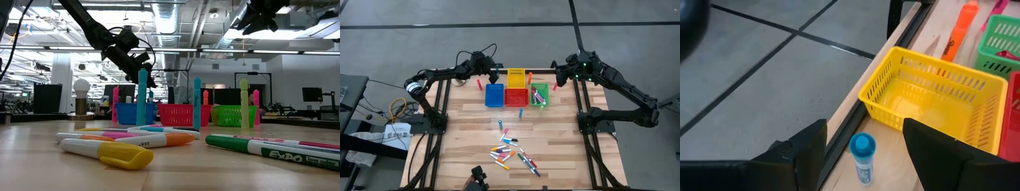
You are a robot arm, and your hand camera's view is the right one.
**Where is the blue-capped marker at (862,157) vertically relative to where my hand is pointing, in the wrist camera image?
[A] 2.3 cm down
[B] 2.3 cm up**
A

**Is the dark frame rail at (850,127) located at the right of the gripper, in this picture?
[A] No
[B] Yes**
A

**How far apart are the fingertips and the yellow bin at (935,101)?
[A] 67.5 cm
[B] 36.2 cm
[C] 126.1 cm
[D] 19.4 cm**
D

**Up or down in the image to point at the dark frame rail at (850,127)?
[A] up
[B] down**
B

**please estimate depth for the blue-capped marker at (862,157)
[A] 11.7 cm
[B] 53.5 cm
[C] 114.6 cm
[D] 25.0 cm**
A

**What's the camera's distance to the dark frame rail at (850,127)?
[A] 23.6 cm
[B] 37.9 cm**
A

